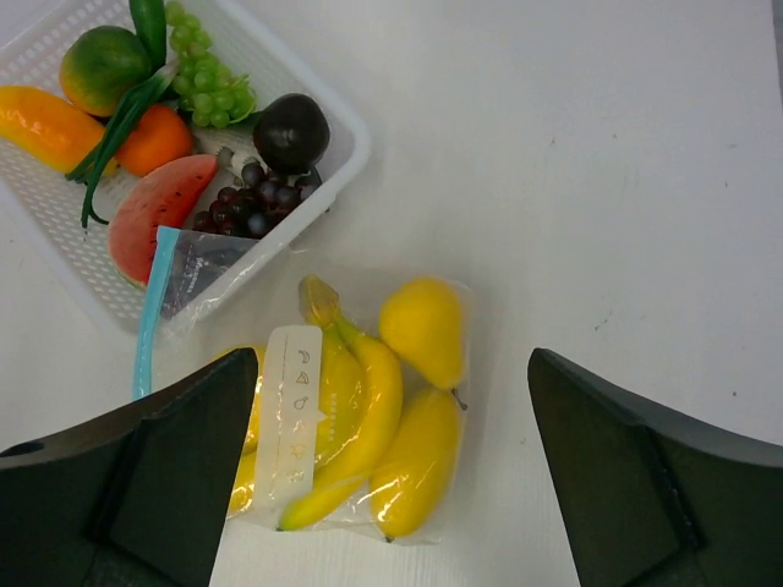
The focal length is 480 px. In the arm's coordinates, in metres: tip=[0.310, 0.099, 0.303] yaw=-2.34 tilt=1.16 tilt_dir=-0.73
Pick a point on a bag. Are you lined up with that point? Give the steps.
Bag: at (355, 437)
Where the gripper would land, going straight down: (426, 408)
Offset right in the picture ≈ -0.051 m
Offset up in the picture ≈ -0.022 m
Picture right, in the arm's axes = (cos(yaw), sin(yaw)) = (cos(-2.34), sin(-2.34)) = (-0.696, -0.718)
Picture up, in the arm's axes = (-sin(yaw), cos(yaw)) = (0.718, -0.696)
Move = offset right * picture right + offset up * picture up = -0.051 * (-0.696, -0.718) + (-0.022) * (0.718, -0.696) = (0.020, 0.052) m
New position = tip + move = (0.310, 0.099) + (0.020, 0.052) = (0.330, 0.151) m
Distance to move = sqrt(0.020^2 + 0.052^2) = 0.056 m
Lined up (within 0.02 m)? 0.056 >= 0.02, so no
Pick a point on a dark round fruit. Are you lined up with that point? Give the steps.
Dark round fruit: at (253, 174)
Where the gripper would land, going straight down: (426, 408)
Offset right in the picture ≈ -0.146 m
Offset up in the picture ≈ 0.201 m
Picture right, in the arm's axes = (cos(yaw), sin(yaw)) = (cos(-2.34), sin(-2.34)) = (-0.696, -0.718)
Picture up, in the arm's axes = (-sin(yaw), cos(yaw)) = (0.718, -0.696)
Move = offset right * picture right + offset up * picture up = -0.146 * (-0.696, -0.718) + 0.201 * (0.718, -0.696) = (0.246, -0.035) m
New position = tip + move = (0.310, 0.099) + (0.246, -0.035) = (0.556, 0.064) m
Distance to move = sqrt(0.246^2 + (-0.035)^2) = 0.248 m
Lined up (within 0.02 m)? 0.248 >= 0.02, so no
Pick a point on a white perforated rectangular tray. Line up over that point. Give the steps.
White perforated rectangular tray: at (44, 204)
Where the gripper would land, going straight down: (426, 408)
Offset right in the picture ≈ -0.339 m
Offset up in the picture ≈ 0.182 m
Picture right, in the arm's axes = (cos(yaw), sin(yaw)) = (cos(-2.34), sin(-2.34)) = (-0.696, -0.718)
Picture up, in the arm's axes = (-sin(yaw), cos(yaw)) = (0.718, -0.696)
Move = offset right * picture right + offset up * picture up = -0.339 * (-0.696, -0.718) + 0.182 * (0.718, -0.696) = (0.367, 0.117) m
New position = tip + move = (0.310, 0.099) + (0.367, 0.117) = (0.677, 0.216) m
Distance to move = sqrt(0.367^2 + 0.117^2) = 0.385 m
Already lined up (within 0.02 m)? 0.385 >= 0.02, so no
